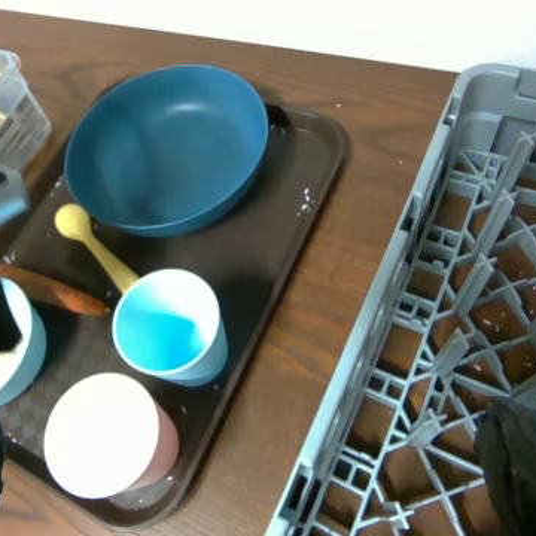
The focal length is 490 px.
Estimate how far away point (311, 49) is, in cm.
54.7
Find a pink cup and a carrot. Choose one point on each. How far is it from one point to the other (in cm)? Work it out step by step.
Pink cup: at (110, 438), depth ≈ 30.8 cm
Carrot: at (48, 291), depth ≈ 44.9 cm
Gap across the image ≈ 12.7 cm
Depth gap = 44.9 − 30.8 = 14.1 cm
Distance = √(gap across the image² + depth gap²) = √(12.7² + 14.1²) = 19.0 cm
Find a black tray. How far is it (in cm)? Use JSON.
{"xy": [243, 252], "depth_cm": 44.4}
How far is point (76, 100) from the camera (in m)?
0.593
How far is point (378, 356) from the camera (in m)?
0.369
